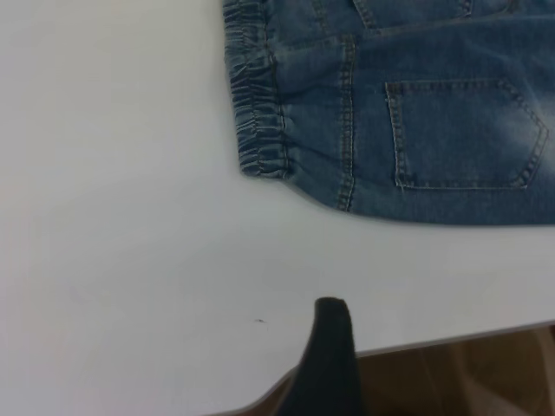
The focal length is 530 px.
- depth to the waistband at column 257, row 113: 459mm
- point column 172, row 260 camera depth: 421mm
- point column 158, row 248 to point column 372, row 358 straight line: 186mm
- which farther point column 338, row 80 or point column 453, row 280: Point column 338, row 80
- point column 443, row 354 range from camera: 392mm
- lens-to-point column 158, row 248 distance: 427mm
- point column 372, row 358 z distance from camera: 384mm
